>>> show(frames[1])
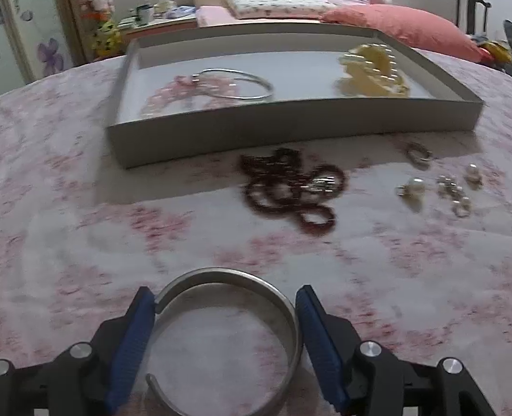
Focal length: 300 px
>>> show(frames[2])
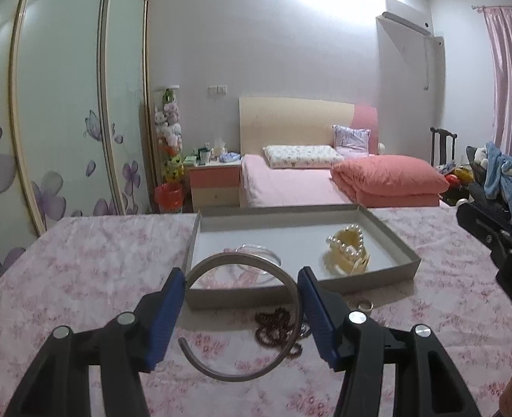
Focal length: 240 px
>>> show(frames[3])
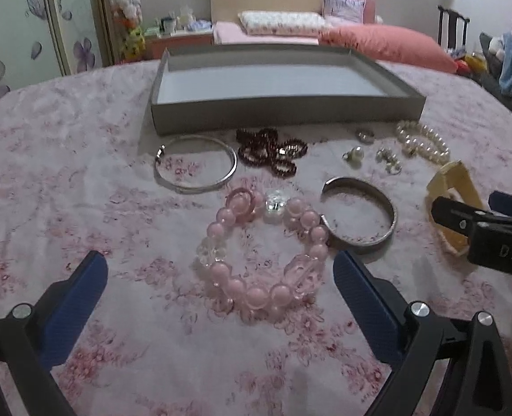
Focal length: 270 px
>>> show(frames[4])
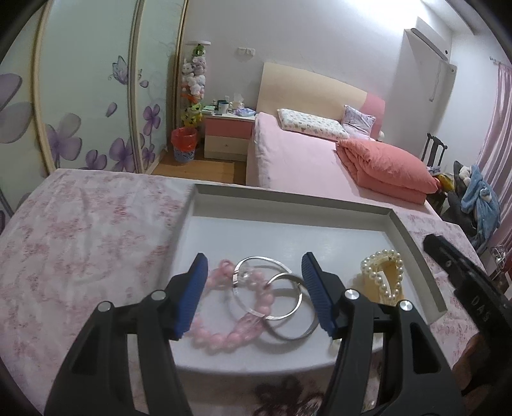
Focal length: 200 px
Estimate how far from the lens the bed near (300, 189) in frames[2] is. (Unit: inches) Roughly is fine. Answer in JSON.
{"result_in": 58}
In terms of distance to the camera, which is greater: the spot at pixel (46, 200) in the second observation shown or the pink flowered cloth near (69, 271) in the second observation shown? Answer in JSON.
{"result": "spot at pixel (46, 200) in the second observation shown"}
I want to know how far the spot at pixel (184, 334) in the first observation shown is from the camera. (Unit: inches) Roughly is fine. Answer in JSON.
{"result_in": 5}
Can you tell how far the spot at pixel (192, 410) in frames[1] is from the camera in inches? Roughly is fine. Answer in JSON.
{"result_in": 4}
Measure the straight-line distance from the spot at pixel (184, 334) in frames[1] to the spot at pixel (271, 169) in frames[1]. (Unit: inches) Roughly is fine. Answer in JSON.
{"result_in": 4}
